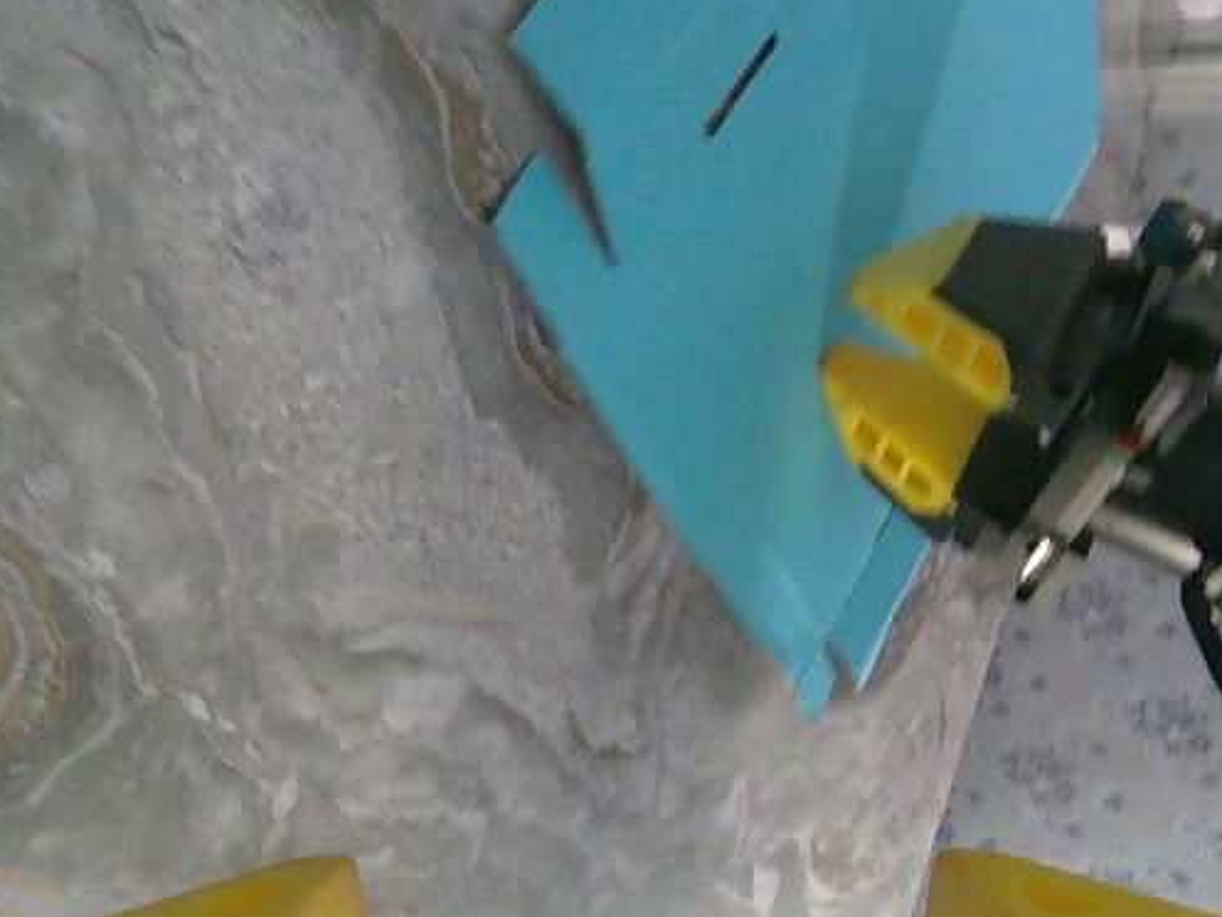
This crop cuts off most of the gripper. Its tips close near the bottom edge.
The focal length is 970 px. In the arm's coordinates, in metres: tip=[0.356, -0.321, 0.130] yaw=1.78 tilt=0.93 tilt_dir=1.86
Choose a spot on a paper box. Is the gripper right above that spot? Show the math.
Paper box: at (789, 198)
Going straight down, the gripper lands at: (95, 609)
Gap right in the image ~ 0.209 m
Gap up in the image ~ 0.056 m
Image right, in the arm's axes = (cos(yaw), sin(yaw)) = (cos(1.78), sin(1.78)) = (-0.208, 0.978)
Image up, in the arm's axes = (-sin(yaw), cos(yaw)) = (-0.978, -0.208)
Move = gap right * image right + gap up * image up = 0.209 * (-0.208, 0.978) + 0.056 * (-0.978, -0.208) = (-0.098, 0.193) m
Target = tip + move = (0.356, -0.321) + (-0.098, 0.193) = (0.258, -0.128) m
Length of the move = sqrt((-0.098)**2 + 0.193**2) = 0.216 m
Lined up (within 0.02 m)? 0.216 >= 0.02, so no
